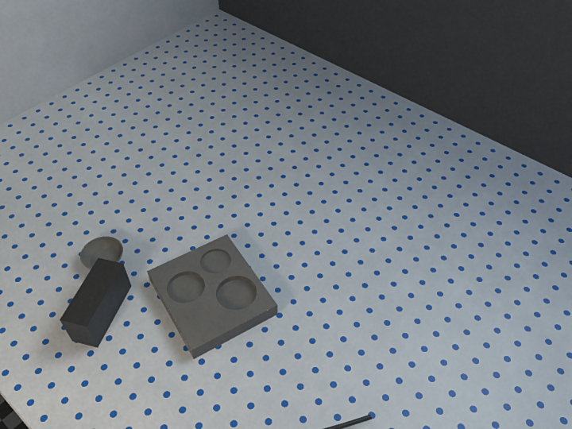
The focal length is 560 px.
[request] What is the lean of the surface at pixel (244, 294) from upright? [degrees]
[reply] Roughly 90 deg.
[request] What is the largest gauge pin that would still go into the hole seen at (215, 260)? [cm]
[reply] Roughly 4 centimetres.
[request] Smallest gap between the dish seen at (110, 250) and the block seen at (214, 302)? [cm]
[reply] Roughly 5 centimetres.
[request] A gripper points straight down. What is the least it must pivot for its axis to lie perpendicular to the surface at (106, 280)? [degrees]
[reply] Roughly 0 deg.
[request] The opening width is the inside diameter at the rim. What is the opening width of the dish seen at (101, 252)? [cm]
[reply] Roughly 6 centimetres.
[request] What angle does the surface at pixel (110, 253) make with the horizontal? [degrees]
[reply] Roughly 2 deg.
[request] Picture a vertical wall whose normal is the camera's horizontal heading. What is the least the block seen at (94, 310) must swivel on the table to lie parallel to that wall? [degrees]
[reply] Roughly 75 deg.
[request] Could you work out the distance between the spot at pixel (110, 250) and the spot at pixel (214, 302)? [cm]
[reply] Roughly 19 centimetres.
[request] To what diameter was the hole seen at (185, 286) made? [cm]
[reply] Roughly 5 centimetres.
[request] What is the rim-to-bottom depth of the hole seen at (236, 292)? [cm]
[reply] Roughly 1 centimetre.
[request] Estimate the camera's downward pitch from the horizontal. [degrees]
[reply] Roughly 49 deg.
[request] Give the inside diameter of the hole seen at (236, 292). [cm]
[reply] Roughly 5 centimetres.
